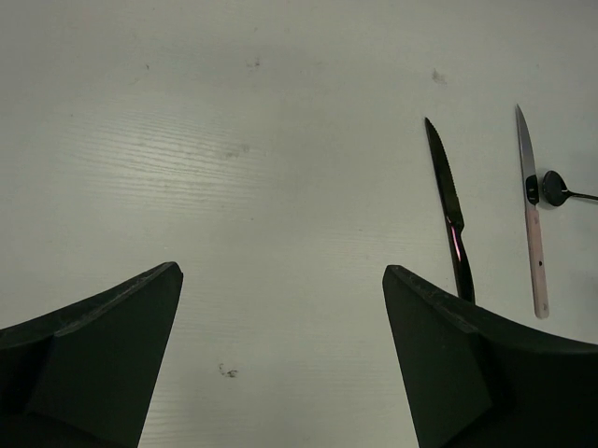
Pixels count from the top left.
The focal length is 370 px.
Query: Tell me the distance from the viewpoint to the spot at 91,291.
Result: 27.9cm
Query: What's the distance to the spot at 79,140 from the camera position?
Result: 28.9cm
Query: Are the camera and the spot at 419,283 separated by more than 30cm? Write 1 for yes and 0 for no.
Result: 0
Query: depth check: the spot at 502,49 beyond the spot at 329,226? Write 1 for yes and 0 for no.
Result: 1
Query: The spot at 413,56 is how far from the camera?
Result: 37.7cm
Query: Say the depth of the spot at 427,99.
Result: 37.6cm
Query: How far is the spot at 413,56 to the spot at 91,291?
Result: 37.5cm
